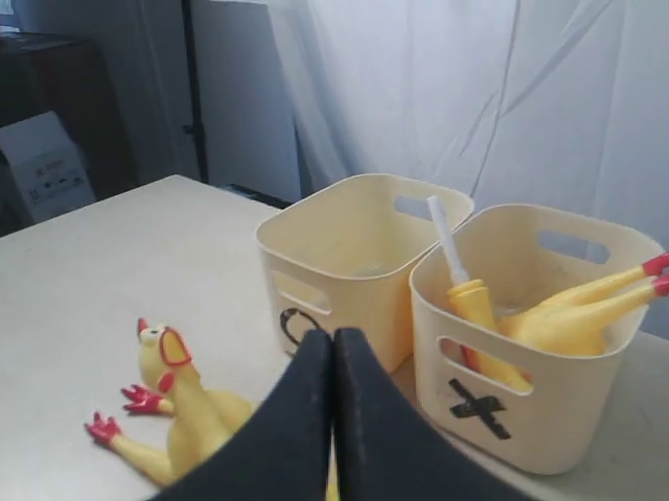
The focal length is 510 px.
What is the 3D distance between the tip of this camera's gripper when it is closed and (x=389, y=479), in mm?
59

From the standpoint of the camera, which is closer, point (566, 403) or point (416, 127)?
point (566, 403)

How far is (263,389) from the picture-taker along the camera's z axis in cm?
53.0

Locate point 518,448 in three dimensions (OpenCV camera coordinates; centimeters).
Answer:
(15.3, 18.1, 42.6)

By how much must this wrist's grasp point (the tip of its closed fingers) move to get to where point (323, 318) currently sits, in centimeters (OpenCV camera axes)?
(-0.8, 5.7, 38.0)

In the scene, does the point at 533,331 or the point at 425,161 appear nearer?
the point at 533,331

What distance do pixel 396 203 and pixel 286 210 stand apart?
0.178 meters

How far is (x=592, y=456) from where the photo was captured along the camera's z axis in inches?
17.83

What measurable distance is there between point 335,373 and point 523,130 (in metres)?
0.707

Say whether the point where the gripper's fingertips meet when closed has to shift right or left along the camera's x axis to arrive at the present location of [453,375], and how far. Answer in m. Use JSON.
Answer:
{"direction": "right", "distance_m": 0.102}

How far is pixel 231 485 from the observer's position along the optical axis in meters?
0.061

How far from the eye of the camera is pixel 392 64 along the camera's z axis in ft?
2.756

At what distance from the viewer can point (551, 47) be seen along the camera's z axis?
0.663m

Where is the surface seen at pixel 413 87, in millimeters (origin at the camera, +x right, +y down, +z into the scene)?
(129, -226, 825)

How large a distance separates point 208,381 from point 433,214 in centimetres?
29.2

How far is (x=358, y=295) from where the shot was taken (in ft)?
1.529

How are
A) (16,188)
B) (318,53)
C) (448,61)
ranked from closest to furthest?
(448,61) < (318,53) < (16,188)

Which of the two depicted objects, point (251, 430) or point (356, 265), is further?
point (356, 265)

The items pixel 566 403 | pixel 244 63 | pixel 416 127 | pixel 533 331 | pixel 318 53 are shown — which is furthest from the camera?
pixel 244 63

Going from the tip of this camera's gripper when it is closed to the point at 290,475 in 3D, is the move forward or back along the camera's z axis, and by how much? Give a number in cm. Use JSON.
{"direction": "back", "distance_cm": 5.6}

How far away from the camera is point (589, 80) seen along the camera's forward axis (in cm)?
65.0

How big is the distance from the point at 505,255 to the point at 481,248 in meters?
0.043

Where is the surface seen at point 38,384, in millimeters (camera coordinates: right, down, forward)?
(-310, 165, 547)

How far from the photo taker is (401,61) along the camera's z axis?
0.824 meters

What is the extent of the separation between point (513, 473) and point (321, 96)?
2.495 feet

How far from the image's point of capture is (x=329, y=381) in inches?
3.65

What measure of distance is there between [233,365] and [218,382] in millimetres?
27
